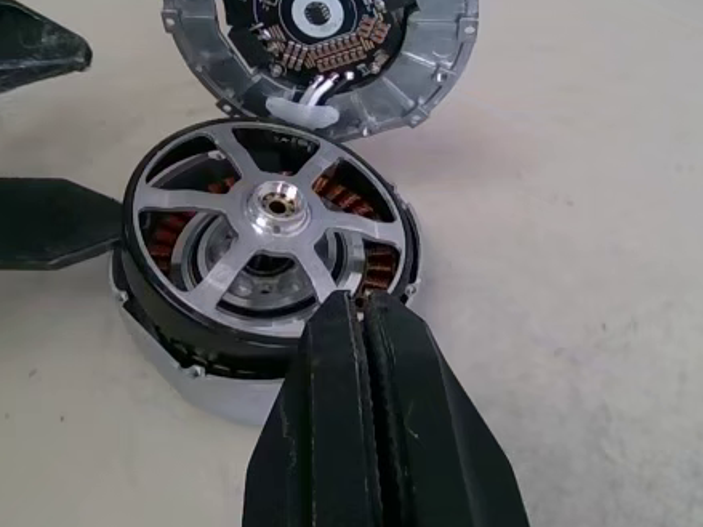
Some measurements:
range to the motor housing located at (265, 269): 157 mm
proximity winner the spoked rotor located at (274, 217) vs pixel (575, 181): the spoked rotor located at (274, 217)
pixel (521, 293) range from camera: 194 mm
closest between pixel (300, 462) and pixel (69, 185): pixel (300, 462)
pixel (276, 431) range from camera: 72 mm
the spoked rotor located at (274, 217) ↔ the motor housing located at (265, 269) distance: 14 mm
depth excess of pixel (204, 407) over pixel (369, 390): 91 mm
